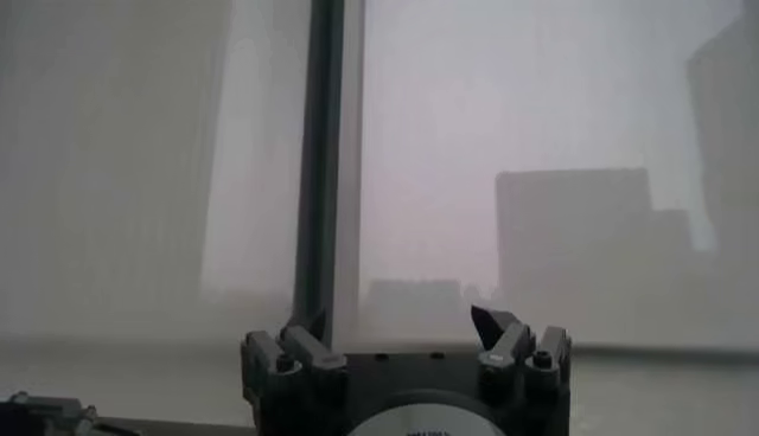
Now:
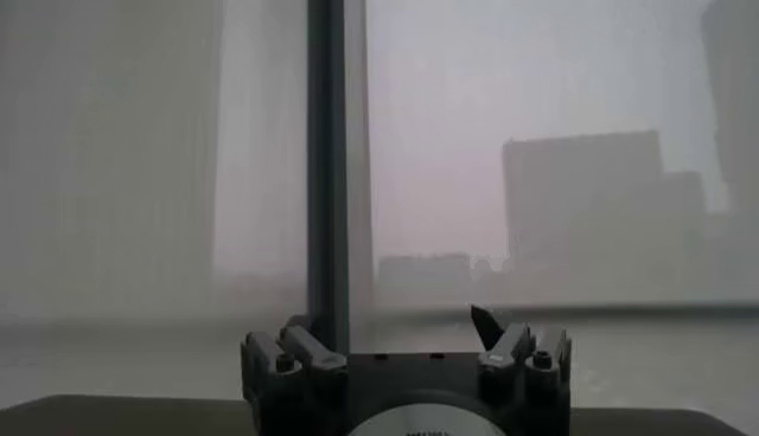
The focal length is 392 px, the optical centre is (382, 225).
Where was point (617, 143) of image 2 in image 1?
[607, 179]
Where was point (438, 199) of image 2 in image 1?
[430, 226]
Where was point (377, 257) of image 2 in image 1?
[365, 280]
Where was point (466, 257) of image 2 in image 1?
[456, 284]
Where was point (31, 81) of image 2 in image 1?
[41, 92]
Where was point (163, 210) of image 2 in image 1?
[160, 223]
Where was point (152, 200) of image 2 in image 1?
[150, 214]
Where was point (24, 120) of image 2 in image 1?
[31, 130]
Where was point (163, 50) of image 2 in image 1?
[170, 68]
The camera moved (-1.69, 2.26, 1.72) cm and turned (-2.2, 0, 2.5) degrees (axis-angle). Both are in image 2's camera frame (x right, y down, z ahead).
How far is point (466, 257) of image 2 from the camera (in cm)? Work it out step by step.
Match in image 1: (456, 284)
Lens distortion: small
Corrected for the turn = (456, 284) rotated by (2.2, 0, -2.5) degrees = (458, 265)
Disparity in x = 458 - 466 = -8 px, too small to triangulate
Depth ~ 91.7 cm
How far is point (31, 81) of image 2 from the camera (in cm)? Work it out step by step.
Match in image 1: (41, 92)
Lens distortion: small
Corrected for the turn = (41, 92) rotated by (2.2, 0, -2.5) degrees = (31, 90)
Disparity in y = 90 - 81 = 9 px, too small to triangulate
Depth ~ 106.0 cm
